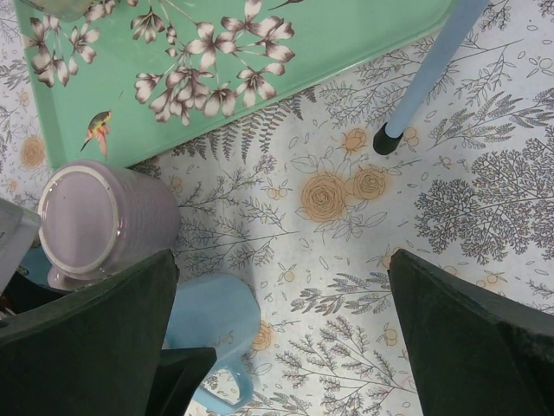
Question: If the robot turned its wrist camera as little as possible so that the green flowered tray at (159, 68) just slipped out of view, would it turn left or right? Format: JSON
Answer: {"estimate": "right"}

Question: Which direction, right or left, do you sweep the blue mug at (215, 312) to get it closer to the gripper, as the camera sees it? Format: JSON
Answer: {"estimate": "right"}

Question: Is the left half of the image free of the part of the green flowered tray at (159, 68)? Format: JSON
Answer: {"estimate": "no"}

